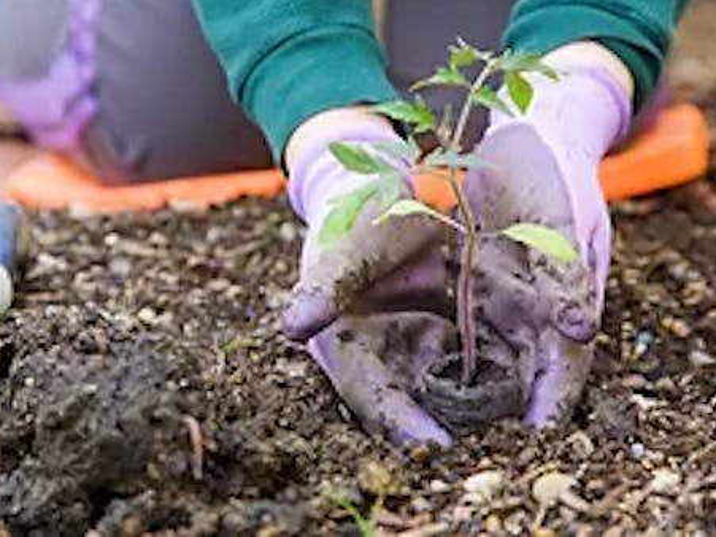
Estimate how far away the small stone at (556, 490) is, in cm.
97.4
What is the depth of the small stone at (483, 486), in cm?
97.7
